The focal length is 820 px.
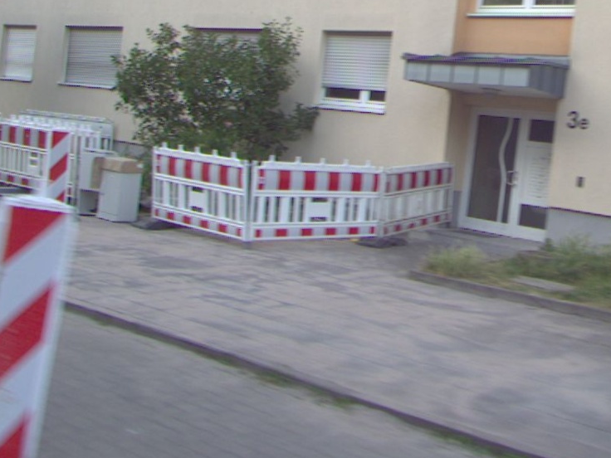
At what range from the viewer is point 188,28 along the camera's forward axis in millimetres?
17877

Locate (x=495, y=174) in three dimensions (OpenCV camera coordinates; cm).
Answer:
(342, -94, 1447)

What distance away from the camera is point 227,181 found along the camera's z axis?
10743 mm

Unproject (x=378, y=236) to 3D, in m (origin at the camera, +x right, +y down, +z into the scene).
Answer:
(1.08, 0.12, 11.90)

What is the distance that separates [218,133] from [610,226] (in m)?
6.93

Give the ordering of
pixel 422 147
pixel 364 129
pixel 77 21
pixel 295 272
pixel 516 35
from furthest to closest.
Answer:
1. pixel 77 21
2. pixel 364 129
3. pixel 422 147
4. pixel 516 35
5. pixel 295 272

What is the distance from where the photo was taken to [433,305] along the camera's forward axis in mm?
8065

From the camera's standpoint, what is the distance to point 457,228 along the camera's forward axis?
538 inches

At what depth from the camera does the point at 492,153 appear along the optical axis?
14.4 meters

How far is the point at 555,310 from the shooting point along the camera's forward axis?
815 cm

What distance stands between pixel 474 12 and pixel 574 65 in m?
2.37

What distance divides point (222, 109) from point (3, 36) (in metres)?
11.6

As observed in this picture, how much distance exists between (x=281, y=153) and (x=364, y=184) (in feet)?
12.9

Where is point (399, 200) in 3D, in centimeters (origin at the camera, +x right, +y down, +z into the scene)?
(140, -41, 1217)

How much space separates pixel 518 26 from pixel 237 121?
196 inches

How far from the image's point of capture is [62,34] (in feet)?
70.3

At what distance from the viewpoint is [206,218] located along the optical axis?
37.0 ft

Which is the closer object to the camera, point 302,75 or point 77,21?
point 302,75

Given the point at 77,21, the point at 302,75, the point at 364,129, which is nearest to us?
the point at 364,129

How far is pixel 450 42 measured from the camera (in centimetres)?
1310

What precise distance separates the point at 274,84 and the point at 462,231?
4117 millimetres

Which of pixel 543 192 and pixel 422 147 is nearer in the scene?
pixel 543 192

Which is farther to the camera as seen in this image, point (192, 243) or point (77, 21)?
point (77, 21)
